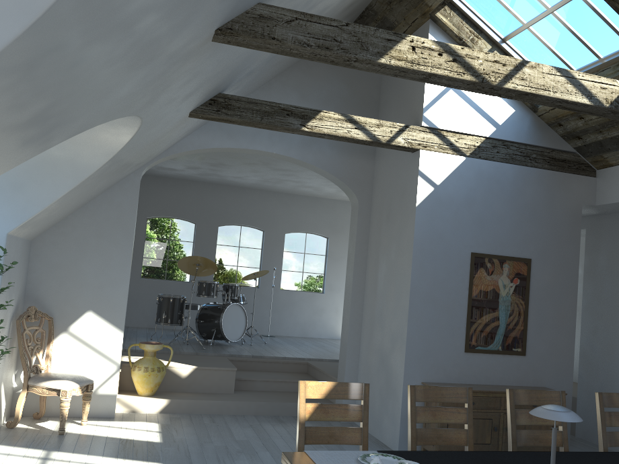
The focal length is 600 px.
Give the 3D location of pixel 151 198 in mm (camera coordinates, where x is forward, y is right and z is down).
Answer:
(11668, -3083, -660)

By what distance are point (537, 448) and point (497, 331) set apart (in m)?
1.21

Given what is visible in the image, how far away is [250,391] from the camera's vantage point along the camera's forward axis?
7.75 meters

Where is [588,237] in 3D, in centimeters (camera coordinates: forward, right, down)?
(753, 354, 7)

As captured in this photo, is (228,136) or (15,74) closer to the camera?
(15,74)

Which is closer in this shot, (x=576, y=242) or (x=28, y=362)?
(x=28, y=362)

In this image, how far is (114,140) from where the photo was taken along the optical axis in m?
4.96

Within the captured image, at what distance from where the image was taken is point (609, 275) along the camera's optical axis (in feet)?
23.4

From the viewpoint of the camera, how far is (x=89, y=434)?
5683mm

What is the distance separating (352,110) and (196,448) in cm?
427

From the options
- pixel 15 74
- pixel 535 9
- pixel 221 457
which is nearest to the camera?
pixel 15 74

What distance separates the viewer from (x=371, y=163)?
24.2ft

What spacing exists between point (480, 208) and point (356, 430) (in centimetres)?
336

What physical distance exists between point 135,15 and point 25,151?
1226 mm

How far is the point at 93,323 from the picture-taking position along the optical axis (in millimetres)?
6407

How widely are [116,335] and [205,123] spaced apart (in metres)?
2.55

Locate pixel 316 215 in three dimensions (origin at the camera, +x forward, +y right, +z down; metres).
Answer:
(12.56, 0.15, -0.35)

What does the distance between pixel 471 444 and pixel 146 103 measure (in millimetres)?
3204

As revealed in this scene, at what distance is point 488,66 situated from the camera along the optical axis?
4.18 meters

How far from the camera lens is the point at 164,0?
2.72 metres

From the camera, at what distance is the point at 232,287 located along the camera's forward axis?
1001 centimetres

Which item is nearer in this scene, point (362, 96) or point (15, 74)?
point (15, 74)

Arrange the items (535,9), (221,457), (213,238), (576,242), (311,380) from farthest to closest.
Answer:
(213,238) → (311,380) → (576,242) → (535,9) → (221,457)
